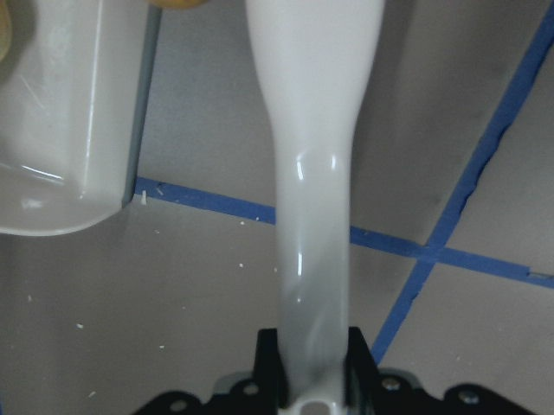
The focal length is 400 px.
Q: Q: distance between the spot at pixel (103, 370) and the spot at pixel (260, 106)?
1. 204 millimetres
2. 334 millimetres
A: 1
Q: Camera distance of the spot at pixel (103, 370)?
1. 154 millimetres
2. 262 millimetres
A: 2
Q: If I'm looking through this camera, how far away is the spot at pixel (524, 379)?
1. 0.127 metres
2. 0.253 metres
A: 2
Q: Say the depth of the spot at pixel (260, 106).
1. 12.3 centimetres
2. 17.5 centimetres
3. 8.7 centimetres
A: 2
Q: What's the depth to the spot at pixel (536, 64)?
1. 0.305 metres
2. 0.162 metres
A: 2
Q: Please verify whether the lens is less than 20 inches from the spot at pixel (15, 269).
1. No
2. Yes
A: 2
